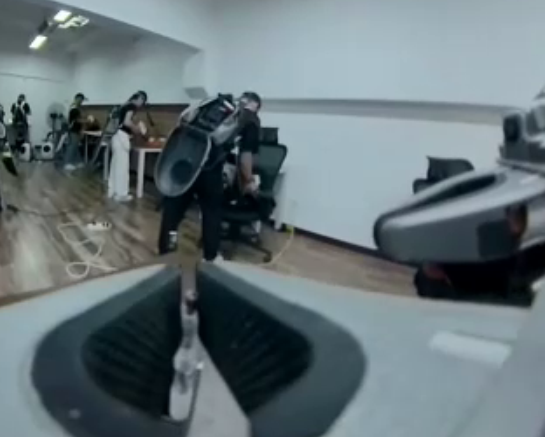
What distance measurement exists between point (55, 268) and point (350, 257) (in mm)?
2568

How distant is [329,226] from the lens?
3.051 meters

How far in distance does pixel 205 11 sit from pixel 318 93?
1851mm

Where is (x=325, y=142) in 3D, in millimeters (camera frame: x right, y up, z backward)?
(582, 766, -2809)

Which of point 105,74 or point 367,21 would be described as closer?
point 367,21

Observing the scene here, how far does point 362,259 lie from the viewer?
280.6 cm

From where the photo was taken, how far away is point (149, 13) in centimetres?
198.3

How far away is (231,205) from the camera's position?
2.323m

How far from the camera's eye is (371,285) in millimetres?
2337

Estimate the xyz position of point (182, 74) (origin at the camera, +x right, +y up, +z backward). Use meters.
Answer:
(-1.134, 1.922, -3.049)

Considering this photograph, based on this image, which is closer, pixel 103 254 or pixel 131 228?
pixel 103 254

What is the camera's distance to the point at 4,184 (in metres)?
2.392

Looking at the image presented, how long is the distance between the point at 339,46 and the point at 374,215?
5.590ft

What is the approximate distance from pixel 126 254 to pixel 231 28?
2.881 m

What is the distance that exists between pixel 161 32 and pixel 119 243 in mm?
2296

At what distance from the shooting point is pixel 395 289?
91.32 inches

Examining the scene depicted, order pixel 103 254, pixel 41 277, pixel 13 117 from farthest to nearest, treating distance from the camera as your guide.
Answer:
pixel 13 117 → pixel 103 254 → pixel 41 277

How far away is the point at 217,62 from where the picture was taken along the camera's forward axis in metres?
2.971

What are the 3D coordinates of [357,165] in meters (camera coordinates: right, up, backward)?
(0.863, 0.499, -2.744)

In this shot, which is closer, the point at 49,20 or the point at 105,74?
the point at 49,20

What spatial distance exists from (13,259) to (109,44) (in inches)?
184.97

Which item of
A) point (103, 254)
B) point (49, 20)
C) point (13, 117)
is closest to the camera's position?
point (103, 254)

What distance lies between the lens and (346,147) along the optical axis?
2.732 meters
